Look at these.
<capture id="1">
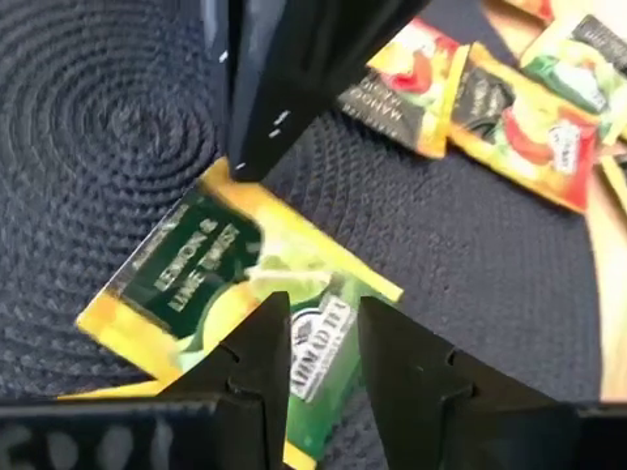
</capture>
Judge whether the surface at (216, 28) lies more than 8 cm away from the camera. Yes
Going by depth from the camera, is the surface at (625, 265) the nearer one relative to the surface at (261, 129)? No
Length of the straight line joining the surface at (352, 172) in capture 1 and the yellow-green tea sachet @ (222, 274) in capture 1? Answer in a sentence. The distance of the surface at (352, 172) in capture 1 from the yellow-green tea sachet @ (222, 274) in capture 1 is about 7 cm.
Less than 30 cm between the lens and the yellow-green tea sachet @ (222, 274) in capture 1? Yes
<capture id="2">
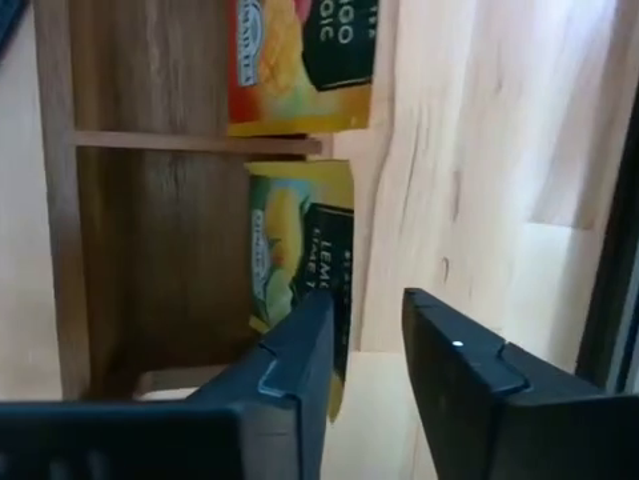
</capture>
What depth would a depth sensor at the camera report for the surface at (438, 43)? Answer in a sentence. The surface at (438, 43) lies at roughly 18 cm from the camera.
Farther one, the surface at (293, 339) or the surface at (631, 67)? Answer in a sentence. Comparing how far the surface at (293, 339) and the surface at (631, 67) are from the camera, the farther is the surface at (631, 67).
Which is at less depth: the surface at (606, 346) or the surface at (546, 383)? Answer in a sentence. In this photo, of the surface at (606, 346) and the surface at (546, 383), the one closer to the camera is the surface at (546, 383).
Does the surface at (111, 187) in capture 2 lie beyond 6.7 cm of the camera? Yes
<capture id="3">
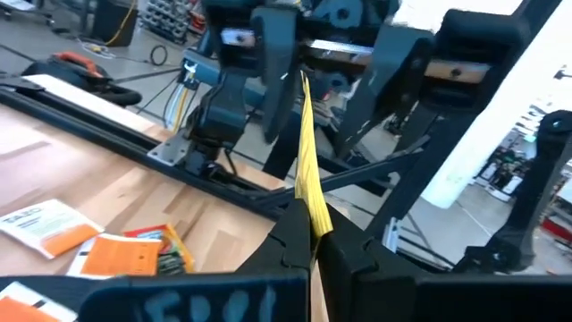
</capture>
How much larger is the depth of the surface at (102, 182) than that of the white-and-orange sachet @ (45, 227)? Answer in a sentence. The depth gap between the white-and-orange sachet @ (45, 227) and the farther surface at (102, 182) is 11 cm.
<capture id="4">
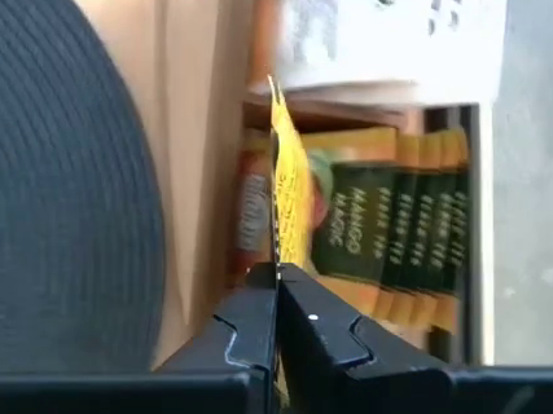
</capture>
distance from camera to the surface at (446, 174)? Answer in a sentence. Along the camera's viewing axis, the surface at (446, 174) is 14 cm out.
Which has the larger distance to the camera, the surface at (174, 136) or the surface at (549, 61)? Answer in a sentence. Of the surface at (174, 136) and the surface at (549, 61), the more remote from the camera is the surface at (549, 61).
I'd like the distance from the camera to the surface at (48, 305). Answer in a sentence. The surface at (48, 305) appears at a camera distance of 17 cm.
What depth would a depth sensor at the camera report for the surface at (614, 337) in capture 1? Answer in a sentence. The surface at (614, 337) in capture 1 appears at a camera distance of 19 cm.
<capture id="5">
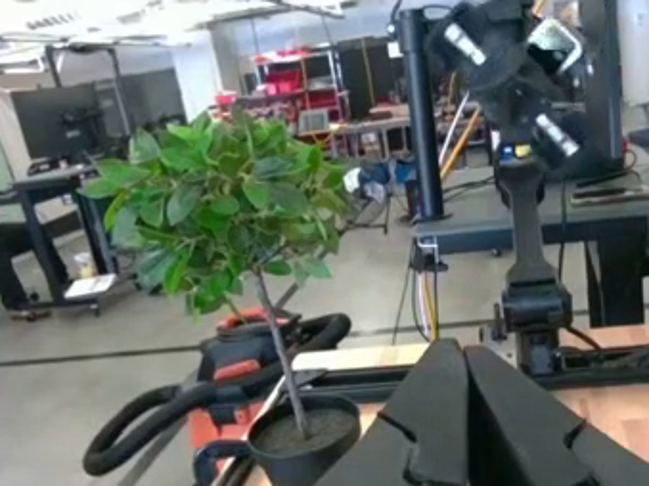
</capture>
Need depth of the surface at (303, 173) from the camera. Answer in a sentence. The estimated depth of the surface at (303, 173) from the camera is 50 cm.
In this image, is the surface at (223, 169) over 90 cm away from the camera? No
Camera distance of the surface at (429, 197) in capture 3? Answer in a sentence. Measured from the camera, the surface at (429, 197) in capture 3 is 370 cm away.
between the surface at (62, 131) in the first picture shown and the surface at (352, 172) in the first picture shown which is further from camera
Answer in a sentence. Measured from the camera, the farther of the surface at (62, 131) in the first picture shown and the surface at (352, 172) in the first picture shown is the surface at (352, 172) in the first picture shown.
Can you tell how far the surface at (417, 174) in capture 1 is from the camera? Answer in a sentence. The estimated depth of the surface at (417, 174) in capture 1 from the camera is 18 cm.
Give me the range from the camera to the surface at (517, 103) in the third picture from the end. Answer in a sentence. The surface at (517, 103) in the third picture from the end appears at a camera distance of 315 cm.
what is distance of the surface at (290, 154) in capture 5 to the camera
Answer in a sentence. The range from the camera to the surface at (290, 154) in capture 5 is 51 cm.
